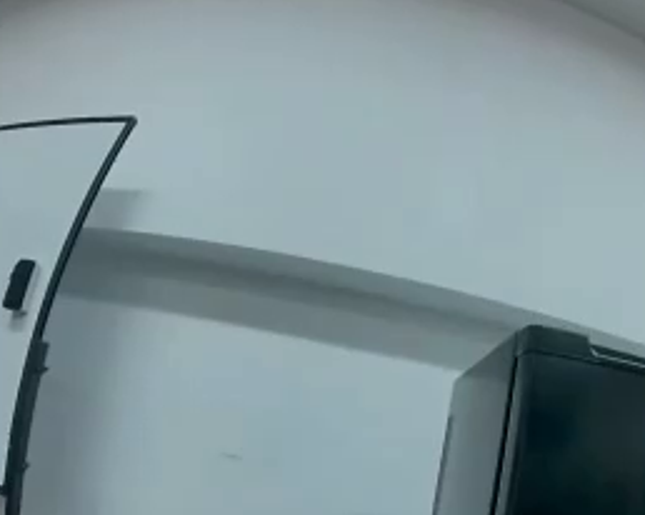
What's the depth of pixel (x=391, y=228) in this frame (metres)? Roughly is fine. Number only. 0.95
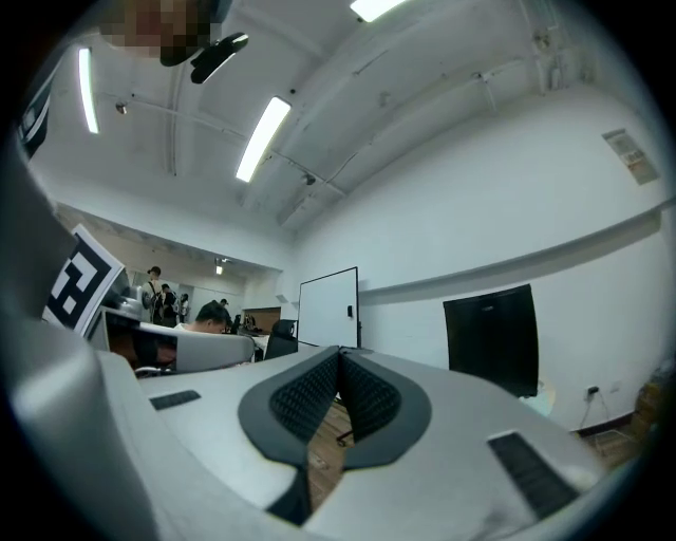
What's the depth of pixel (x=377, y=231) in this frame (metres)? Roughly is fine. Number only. 1.74
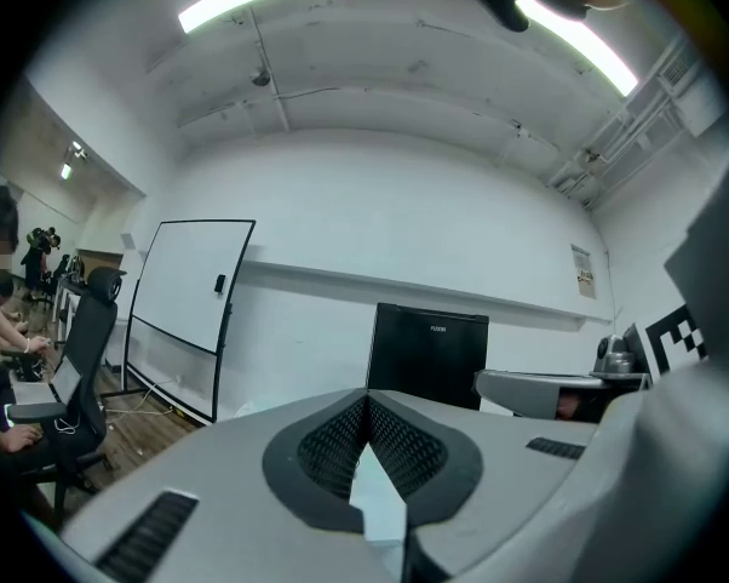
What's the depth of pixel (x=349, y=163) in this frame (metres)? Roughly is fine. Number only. 1.38
